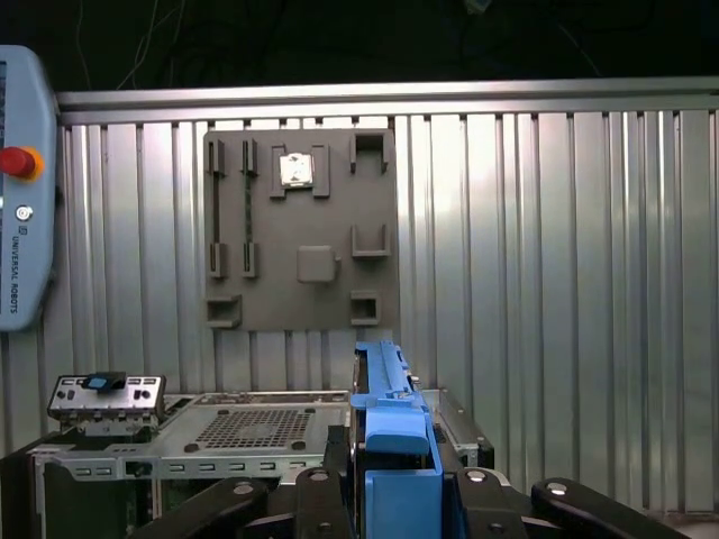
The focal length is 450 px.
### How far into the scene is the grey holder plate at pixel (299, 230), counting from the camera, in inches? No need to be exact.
Maybe 19 in.

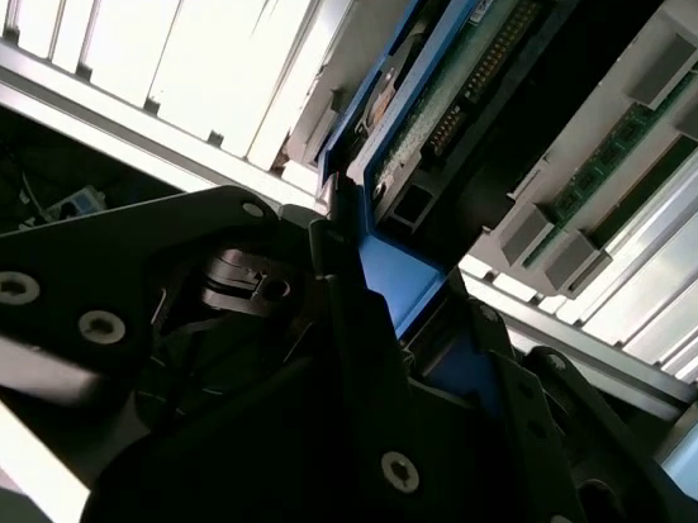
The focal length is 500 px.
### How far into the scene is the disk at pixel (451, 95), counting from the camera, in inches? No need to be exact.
Maybe 5 in.

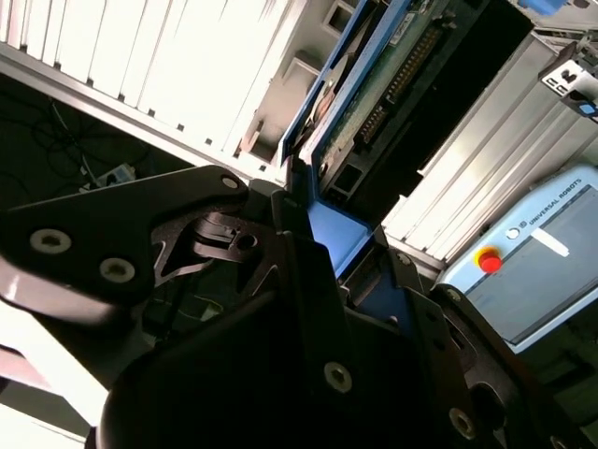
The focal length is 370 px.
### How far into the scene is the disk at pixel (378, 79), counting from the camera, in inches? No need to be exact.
Maybe 5 in.

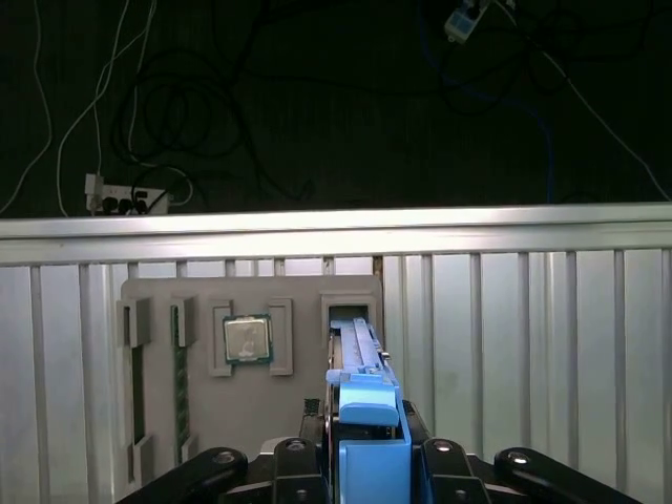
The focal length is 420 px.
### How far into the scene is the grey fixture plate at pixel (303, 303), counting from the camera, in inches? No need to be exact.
Maybe 13 in.

